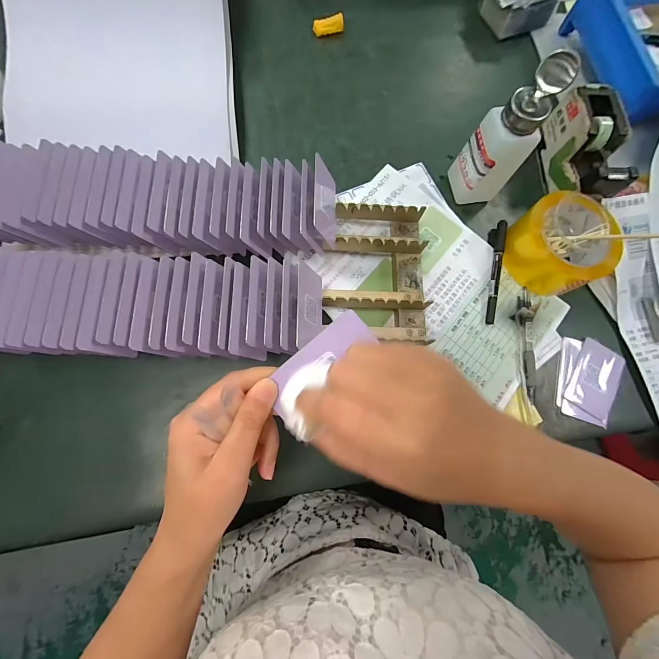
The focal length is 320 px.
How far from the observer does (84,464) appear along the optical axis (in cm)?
33.5

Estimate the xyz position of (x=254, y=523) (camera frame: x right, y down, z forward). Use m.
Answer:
(-0.097, 0.252, 0.417)

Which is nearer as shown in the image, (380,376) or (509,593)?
(380,376)

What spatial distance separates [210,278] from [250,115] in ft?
0.886

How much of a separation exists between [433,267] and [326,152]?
207mm

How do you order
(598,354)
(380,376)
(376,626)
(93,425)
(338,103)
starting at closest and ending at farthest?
1. (380,376)
2. (376,626)
3. (93,425)
4. (598,354)
5. (338,103)

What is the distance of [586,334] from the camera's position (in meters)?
0.396

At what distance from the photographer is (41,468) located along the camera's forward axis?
0.321 metres

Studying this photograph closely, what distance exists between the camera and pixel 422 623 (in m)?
0.204

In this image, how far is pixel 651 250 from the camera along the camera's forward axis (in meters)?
0.401

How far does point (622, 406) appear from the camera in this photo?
376 mm

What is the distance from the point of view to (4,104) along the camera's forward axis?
1.212ft

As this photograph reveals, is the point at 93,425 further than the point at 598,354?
No

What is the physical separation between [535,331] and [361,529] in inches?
12.32

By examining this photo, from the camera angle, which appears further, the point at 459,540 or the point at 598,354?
the point at 459,540

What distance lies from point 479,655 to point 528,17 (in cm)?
74.1

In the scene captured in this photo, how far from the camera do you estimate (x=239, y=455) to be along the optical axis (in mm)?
197

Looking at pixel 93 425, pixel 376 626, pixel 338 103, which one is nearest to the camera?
pixel 376 626

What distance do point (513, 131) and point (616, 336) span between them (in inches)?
10.85

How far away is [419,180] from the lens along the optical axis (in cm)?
42.4

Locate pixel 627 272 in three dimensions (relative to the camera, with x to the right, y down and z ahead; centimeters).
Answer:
(36.7, -7.0, 39.6)

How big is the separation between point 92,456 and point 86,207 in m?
0.252

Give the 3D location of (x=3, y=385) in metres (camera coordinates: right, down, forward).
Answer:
(-0.331, 0.057, 0.326)
